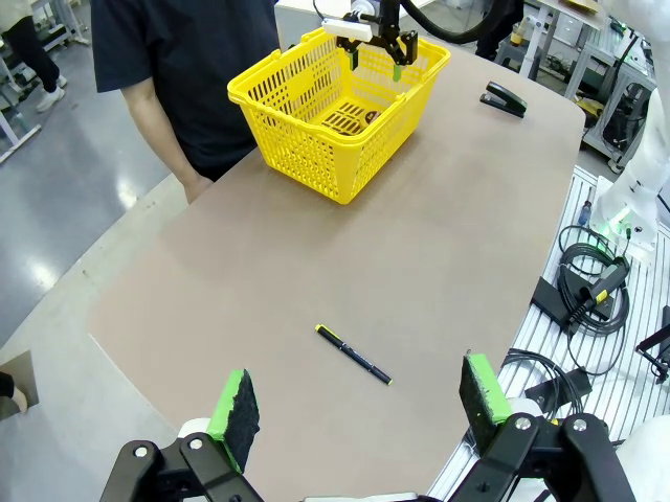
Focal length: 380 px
Quick one: how much further out is the basket located at (335, 104) than the surface at (526, 339)?
(A) 251 millimetres (B) 126 millimetres (C) 63 millimetres

(B)

Quick one: how much further out is the surface at (611, 360) than the surface at (303, 142)?
(A) 90 millimetres (B) 63 millimetres (C) 44 millimetres (D) 31 millimetres

(A)

Quick one: how much further out is the surface at (45, 302) than the surface at (406, 409)?
(A) 1011 millimetres (B) 3323 millimetres (C) 6025 millimetres (D) 1832 millimetres

(A)

Less than 300 millimetres from the camera: is that where the surface at (383, 163) is?
(A) Yes (B) No

(B)

What's the distance from my viewpoint to the surface at (627, 314)?
(A) 1902 millimetres (B) 1137 millimetres (C) 680 millimetres (D) 406 millimetres

(C)

